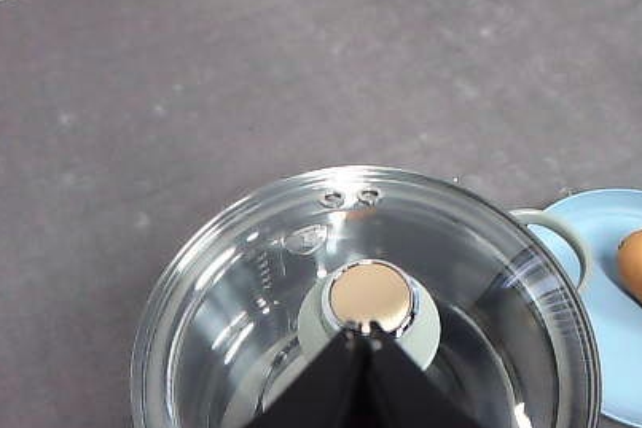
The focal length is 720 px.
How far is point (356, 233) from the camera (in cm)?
45.7
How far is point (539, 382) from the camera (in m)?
0.407
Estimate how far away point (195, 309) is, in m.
0.410
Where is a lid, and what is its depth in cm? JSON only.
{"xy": [242, 333], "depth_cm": 43.5}
